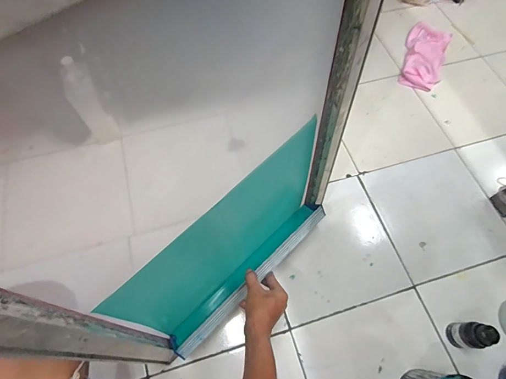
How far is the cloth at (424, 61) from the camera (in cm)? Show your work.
Endpoints: (429, 25), (412, 88)
Physical size ≈ 21.1 cm
Size in the image = √((429 - 412)² + (88 - 25)²) = 65 px
Focal length ≈ 310 px
Depth = focal length × physical size / size in the image = 310 × 21.1 / 65 = 100.6 cm
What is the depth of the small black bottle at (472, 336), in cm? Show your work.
Endpoints: (445, 334), (500, 334)
Physical size ≈ 10.9 cm
Size in the image = 500 - 445 = 55 px
Depth = focal length × physical size / size in the image = 310 × 10.9 / 55 = 61.4 cm
